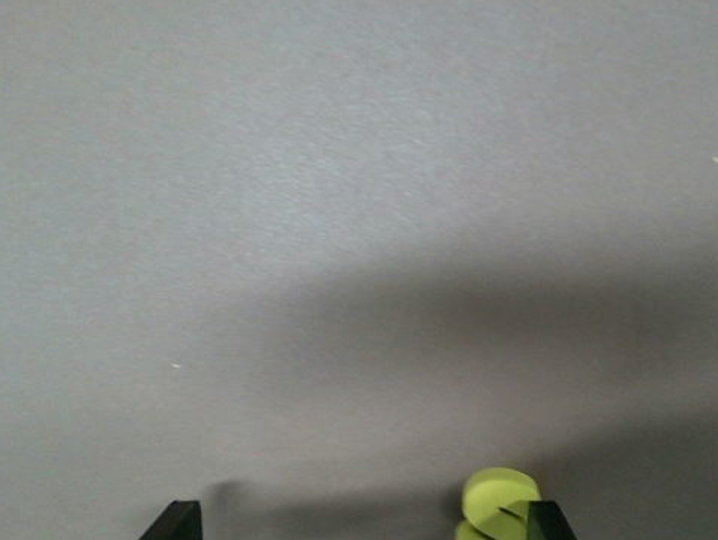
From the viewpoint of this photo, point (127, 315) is 16.2 cm away.
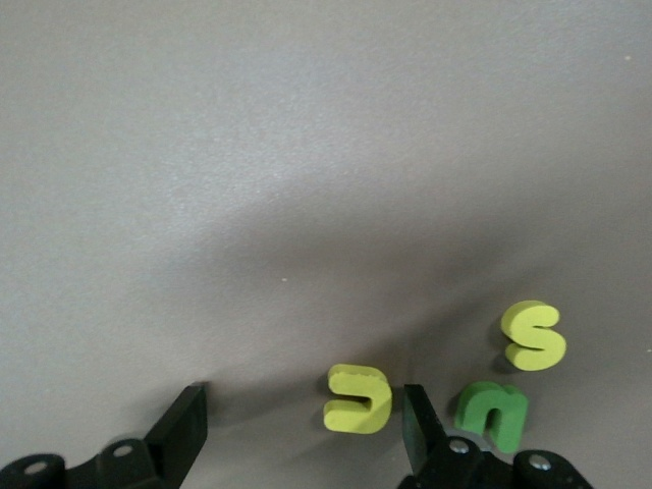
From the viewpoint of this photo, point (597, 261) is 14.9 cm away.
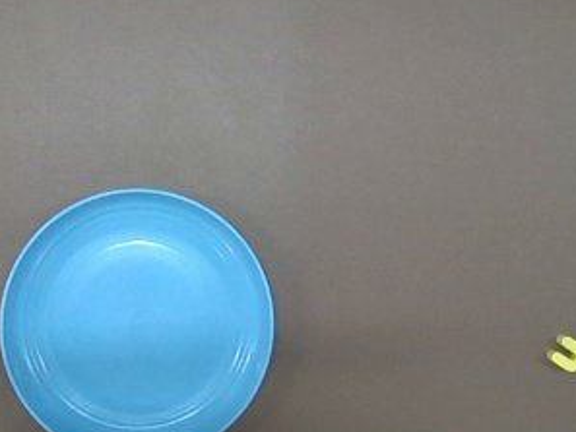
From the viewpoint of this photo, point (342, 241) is 58.4 cm away.
